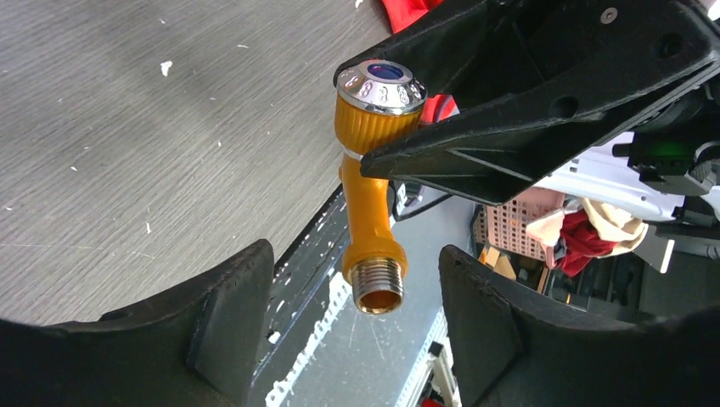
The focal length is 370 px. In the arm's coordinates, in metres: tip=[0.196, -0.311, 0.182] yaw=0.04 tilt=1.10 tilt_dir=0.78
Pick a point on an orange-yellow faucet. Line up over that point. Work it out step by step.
Orange-yellow faucet: at (381, 93)
Where the gripper would land: (353, 249)
Gap right in the image ≈ 0.011 m
Gap up in the image ≈ 0.062 m
Image right, in the arm's axes = (cos(yaw), sin(yaw)) = (cos(0.04), sin(0.04)) = (0.999, 0.040)
Image up, in the arm's axes = (-sin(yaw), cos(yaw)) = (-0.040, 0.999)
Move = gap right * image right + gap up * image up = 0.011 * (0.999, 0.040) + 0.062 * (-0.040, 0.999) = (0.009, 0.062) m
Target = tip + move = (0.196, -0.311) + (0.009, 0.062) = (0.205, -0.249) m
Distance to move = sqrt(0.009^2 + 0.062^2) = 0.063 m
Lined up before the move (within 0.02 m)? 0.063 >= 0.02, so no
